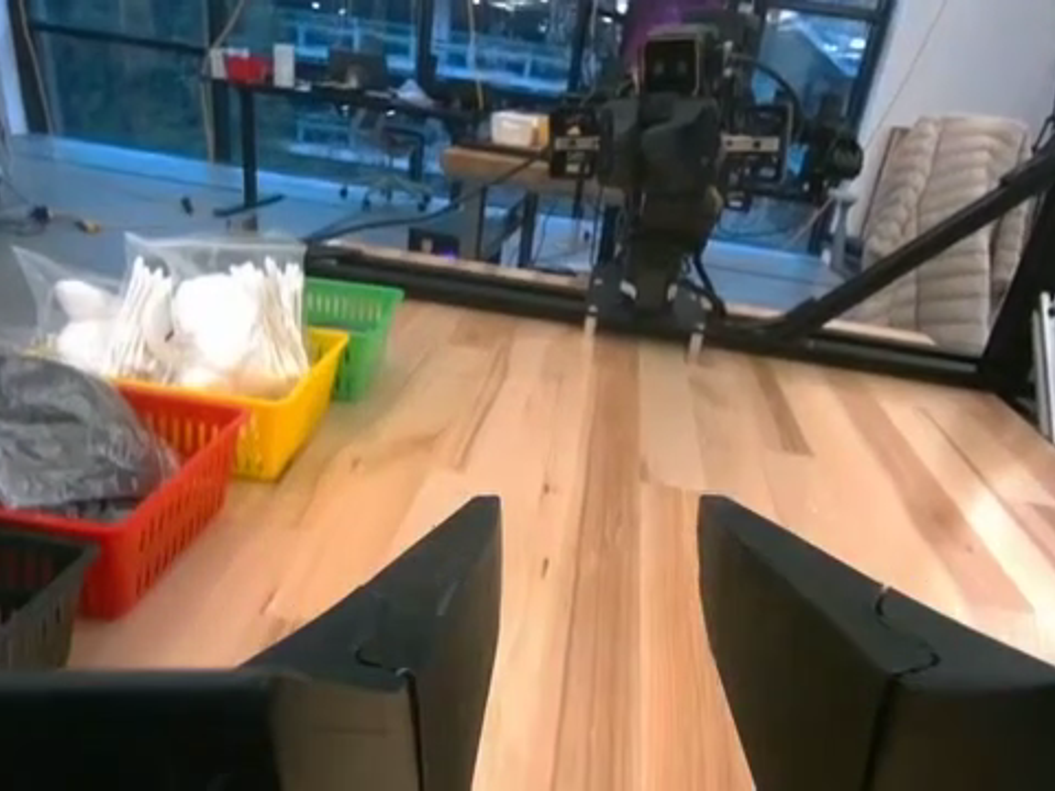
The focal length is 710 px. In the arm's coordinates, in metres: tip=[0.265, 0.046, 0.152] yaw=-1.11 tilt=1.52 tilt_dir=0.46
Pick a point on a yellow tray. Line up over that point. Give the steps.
Yellow tray: at (295, 418)
Spot straight below the gripper: below the image
Offset right in the image ~ -0.143 m
Offset up in the image ~ 0.280 m
Image right, in the arm's axes = (cos(yaw), sin(yaw)) = (cos(-1.11), sin(-1.11)) = (0.445, -0.896)
Image up, in the arm's axes = (-sin(yaw), cos(yaw)) = (0.896, 0.445)
Move = offset right * image right + offset up * image up = -0.143 * (0.445, -0.896) + 0.280 * (0.896, 0.445) = (0.187, 0.253) m
Goal = tip + move = (0.265, 0.046) + (0.187, 0.253) = (0.452, 0.299) m
Length of the move = sqrt(0.187**2 + 0.253**2) = 0.315 m
Lined up already (within 0.02 m)? 0.315 >= 0.02, so no
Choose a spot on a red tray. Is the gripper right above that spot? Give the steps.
Red tray: at (148, 528)
Spot straight below the gripper: below the image
Offset right in the image ~ -0.163 m
Offset up in the image ~ 0.156 m
Image right, in the arm's axes = (cos(yaw), sin(yaw)) = (cos(-1.11), sin(-1.11)) = (0.445, -0.896)
Image up, in the arm's axes = (-sin(yaw), cos(yaw)) = (0.896, 0.445)
Move = offset right * image right + offset up * image up = -0.163 * (0.445, -0.896) + 0.156 * (0.896, 0.445) = (0.067, 0.215) m
Goal = tip + move = (0.265, 0.046) + (0.067, 0.215) = (0.332, 0.261) m
Length of the move = sqrt(0.067**2 + 0.215**2) = 0.225 m
Lined up (within 0.02 m)? 0.225 >= 0.02, so no
